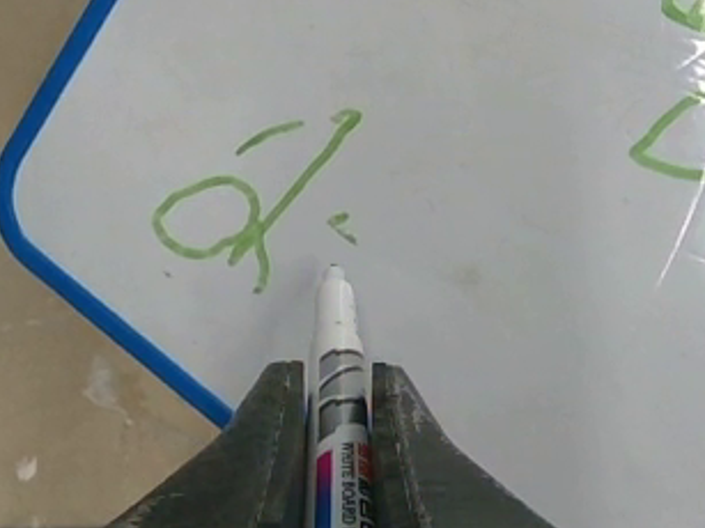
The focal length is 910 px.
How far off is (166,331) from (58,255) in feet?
0.112

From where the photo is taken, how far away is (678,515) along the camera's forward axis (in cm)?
18.1

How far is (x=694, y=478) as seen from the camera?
0.180 meters

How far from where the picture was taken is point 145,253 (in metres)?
0.216

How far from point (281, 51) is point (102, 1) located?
47 millimetres

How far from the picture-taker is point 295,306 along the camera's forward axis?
0.205 m

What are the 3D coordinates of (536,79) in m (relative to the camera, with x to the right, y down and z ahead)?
(0.038, -0.038, 0.186)

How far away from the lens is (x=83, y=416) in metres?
0.398

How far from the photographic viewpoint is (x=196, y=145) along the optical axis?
0.210 meters

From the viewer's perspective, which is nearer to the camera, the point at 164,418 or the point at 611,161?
the point at 611,161

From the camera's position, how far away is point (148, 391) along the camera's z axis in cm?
40.6

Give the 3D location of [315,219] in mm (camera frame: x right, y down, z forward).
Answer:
(-8, -10, 202)

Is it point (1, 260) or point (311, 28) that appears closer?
point (311, 28)

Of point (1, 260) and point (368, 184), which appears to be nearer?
point (368, 184)

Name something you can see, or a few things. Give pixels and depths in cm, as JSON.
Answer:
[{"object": "marker", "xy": [336, 469], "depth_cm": 12.0}]

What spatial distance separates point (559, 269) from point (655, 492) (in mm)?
49

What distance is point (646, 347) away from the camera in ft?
0.598

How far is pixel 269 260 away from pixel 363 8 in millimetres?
59
